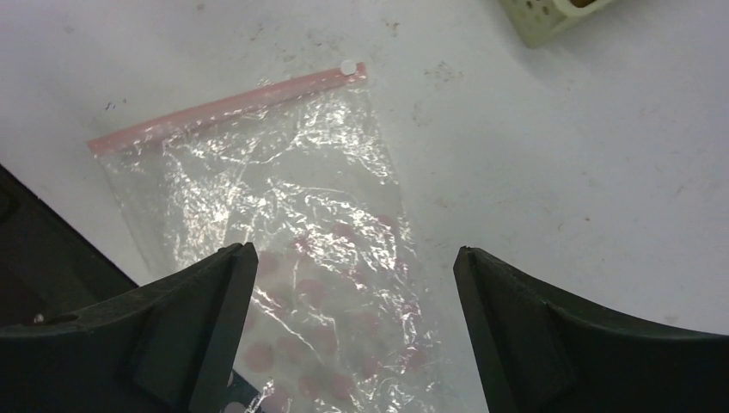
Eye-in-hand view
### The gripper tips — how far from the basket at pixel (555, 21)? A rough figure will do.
11 in

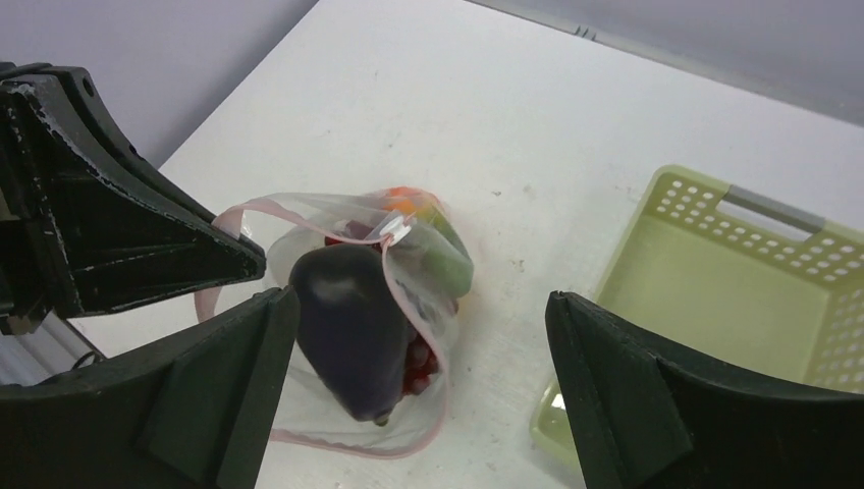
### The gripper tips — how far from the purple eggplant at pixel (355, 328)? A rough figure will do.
4 in

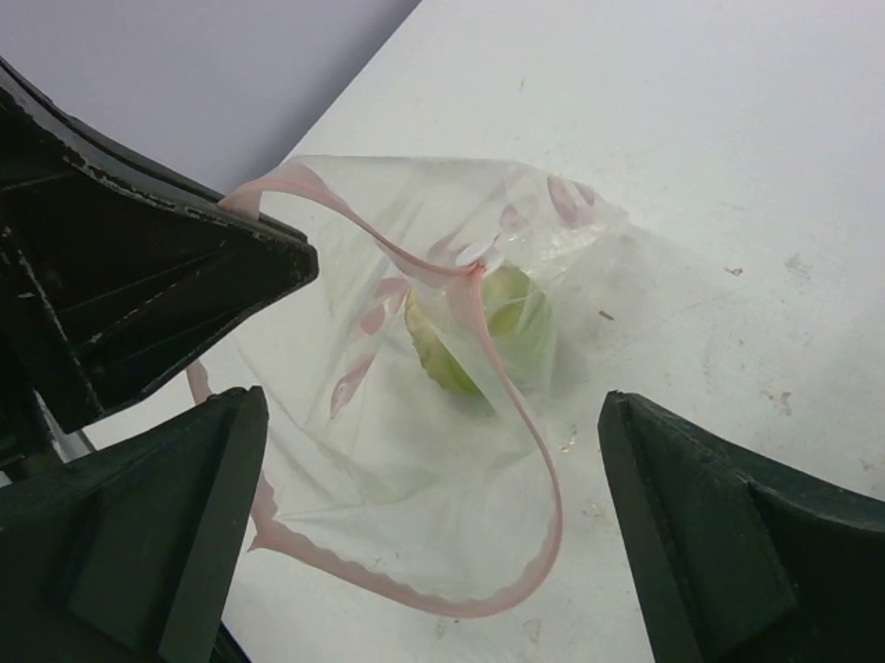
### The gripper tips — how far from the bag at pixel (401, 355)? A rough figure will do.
13 in

